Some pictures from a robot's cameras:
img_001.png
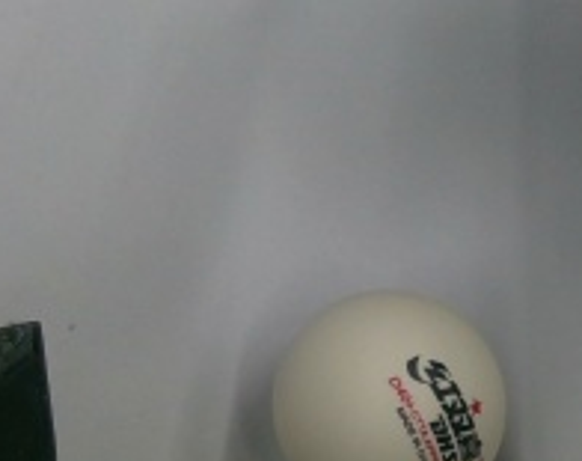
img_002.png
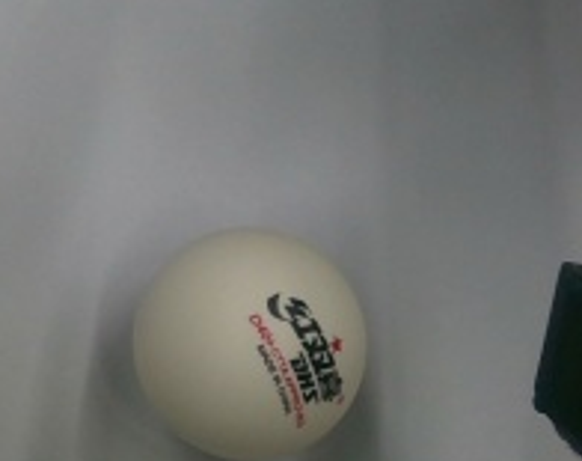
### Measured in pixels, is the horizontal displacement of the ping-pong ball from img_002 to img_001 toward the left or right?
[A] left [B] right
B

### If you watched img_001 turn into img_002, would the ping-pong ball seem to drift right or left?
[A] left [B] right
A

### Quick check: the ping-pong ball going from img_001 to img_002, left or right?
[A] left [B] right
A

